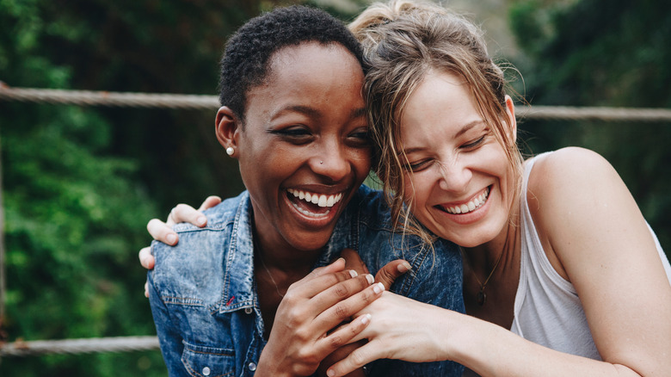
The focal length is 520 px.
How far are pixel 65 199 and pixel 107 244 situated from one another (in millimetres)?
589

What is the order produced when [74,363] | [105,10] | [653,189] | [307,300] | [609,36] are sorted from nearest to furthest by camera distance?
[307,300], [74,363], [105,10], [653,189], [609,36]

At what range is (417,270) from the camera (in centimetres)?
169

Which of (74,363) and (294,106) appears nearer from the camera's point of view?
(294,106)

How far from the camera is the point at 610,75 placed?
6539 mm

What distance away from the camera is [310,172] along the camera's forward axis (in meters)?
1.56

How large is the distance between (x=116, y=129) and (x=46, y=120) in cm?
119

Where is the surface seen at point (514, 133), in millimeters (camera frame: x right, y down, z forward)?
(583, -178, 1708)

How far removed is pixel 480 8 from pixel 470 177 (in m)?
16.6

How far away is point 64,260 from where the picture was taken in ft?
10.4

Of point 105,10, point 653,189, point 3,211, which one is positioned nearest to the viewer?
point 3,211

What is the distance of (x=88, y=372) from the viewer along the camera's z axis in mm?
3604

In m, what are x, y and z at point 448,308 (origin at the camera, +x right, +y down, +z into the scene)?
(0.38, 0.40, 1.76)

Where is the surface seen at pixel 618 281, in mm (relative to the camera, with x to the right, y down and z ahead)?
(777, 256, 1435)

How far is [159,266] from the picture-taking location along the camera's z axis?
1.91 metres

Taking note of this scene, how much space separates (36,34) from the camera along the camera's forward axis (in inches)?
136

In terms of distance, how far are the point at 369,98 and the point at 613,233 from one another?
2.61 ft

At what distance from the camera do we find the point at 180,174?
16.9ft

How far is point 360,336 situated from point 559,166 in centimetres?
79

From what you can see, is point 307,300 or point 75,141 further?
point 75,141

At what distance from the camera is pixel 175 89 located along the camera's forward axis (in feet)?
15.9

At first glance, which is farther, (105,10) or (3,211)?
(105,10)

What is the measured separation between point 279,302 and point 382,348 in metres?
0.61
